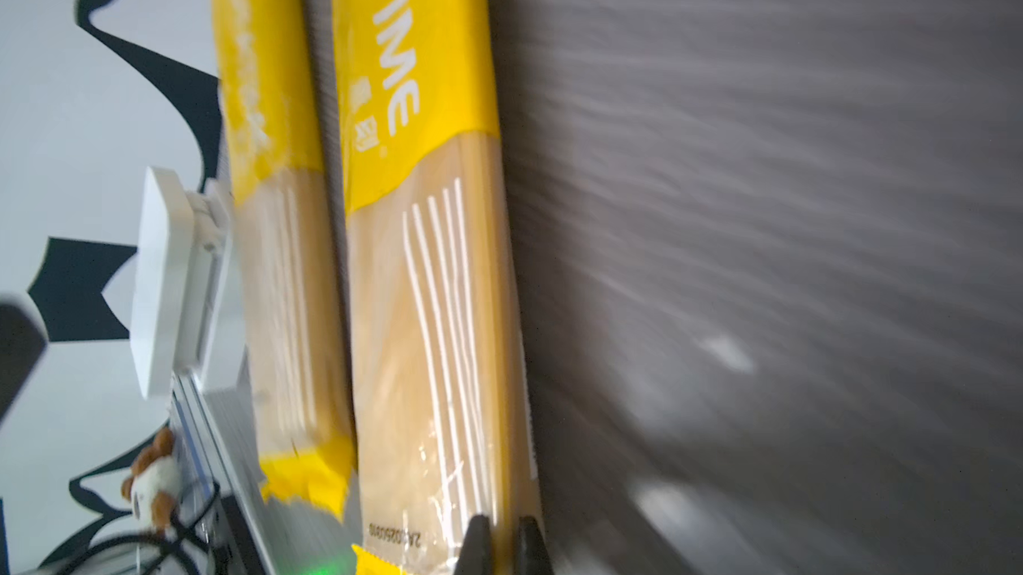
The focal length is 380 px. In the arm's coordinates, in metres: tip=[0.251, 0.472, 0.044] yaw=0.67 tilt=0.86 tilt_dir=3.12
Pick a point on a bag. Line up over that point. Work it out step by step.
Bag: pixel (270, 116)
Going straight down, the gripper lands at: (563, 503)
Error right in the picture ~ -0.155 m
Error up in the picture ~ 0.154 m
Picture right, in the arm's axes = (cos(yaw), sin(yaw)) = (cos(0.67), sin(0.67)) = (0.784, 0.621)
Picture up, in the arm's axes = (-sin(yaw), cos(yaw)) = (-0.621, 0.784)
Move = error right * picture right + error up * picture up = -0.155 * (0.784, 0.621) + 0.154 * (-0.621, 0.784) = (-0.217, 0.024) m
Target = tip + move = (0.251, 0.472) + (-0.217, 0.024) = (0.034, 0.496) m
Distance to move = sqrt((-0.217)**2 + 0.024**2) = 0.218 m
Lined up before moving (within 0.02 m)? 0.218 >= 0.02, so no
